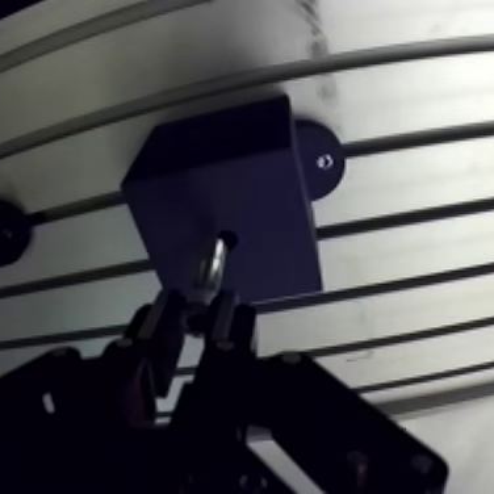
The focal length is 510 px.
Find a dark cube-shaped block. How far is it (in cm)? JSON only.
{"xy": [213, 183], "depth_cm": 20.4}
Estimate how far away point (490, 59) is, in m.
0.24
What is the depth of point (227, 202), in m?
0.21
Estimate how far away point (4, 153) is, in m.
0.27
